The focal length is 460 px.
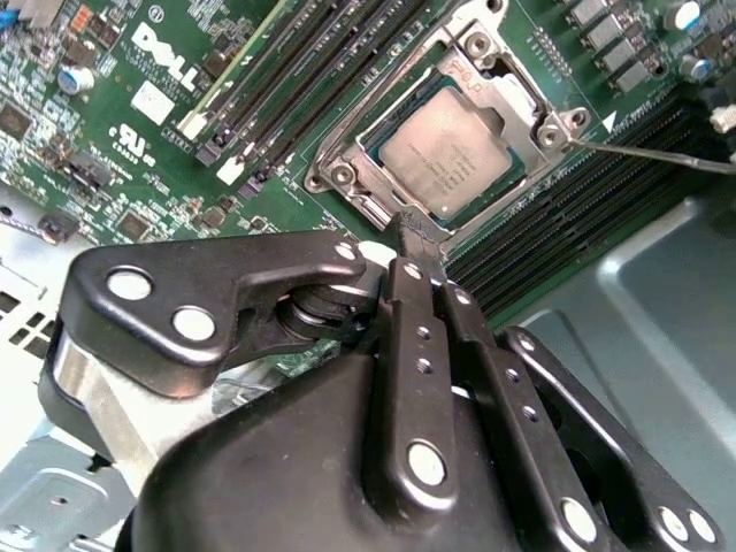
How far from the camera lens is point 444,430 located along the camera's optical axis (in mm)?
71

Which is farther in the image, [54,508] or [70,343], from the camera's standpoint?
[54,508]

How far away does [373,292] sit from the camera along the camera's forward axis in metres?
0.115

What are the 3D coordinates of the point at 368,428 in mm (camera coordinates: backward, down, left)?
(-72, 25, 0)

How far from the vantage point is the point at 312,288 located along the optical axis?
0.109m

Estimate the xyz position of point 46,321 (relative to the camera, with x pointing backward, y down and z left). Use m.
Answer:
(-0.237, 0.025, 0.169)

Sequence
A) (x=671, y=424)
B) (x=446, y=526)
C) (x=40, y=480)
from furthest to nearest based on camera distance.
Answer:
(x=40, y=480) > (x=671, y=424) > (x=446, y=526)

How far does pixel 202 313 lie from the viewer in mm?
75

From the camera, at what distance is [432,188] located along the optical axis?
7.37 inches

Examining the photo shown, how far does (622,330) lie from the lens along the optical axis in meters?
0.184

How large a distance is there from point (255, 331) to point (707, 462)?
138mm

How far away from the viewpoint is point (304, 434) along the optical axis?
6.7 cm

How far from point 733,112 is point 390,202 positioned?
0.421 ft

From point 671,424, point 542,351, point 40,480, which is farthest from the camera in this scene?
point 40,480

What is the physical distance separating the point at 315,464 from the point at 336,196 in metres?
0.148

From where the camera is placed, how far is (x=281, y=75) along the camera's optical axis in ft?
0.554

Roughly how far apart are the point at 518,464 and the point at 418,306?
4.2 centimetres

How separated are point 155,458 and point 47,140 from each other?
0.179m

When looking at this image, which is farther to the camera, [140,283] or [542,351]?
[542,351]

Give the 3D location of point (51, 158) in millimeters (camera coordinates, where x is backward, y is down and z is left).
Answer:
(-188, -48, 132)

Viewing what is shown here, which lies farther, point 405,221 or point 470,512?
point 405,221

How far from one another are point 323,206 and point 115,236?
0.098 meters

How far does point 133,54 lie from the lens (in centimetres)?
16.7
